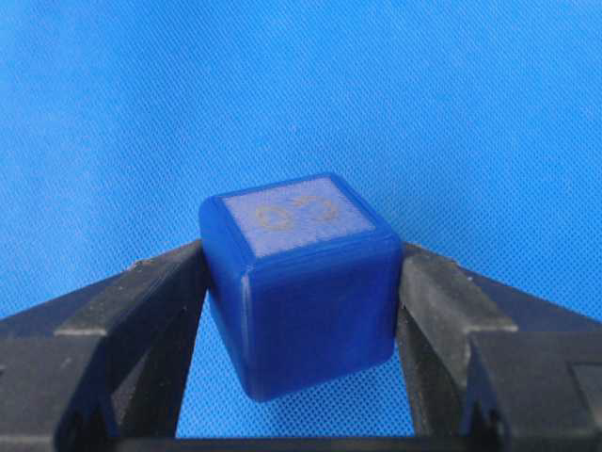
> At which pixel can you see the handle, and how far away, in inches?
no handle visible
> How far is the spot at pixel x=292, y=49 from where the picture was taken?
8.9 inches
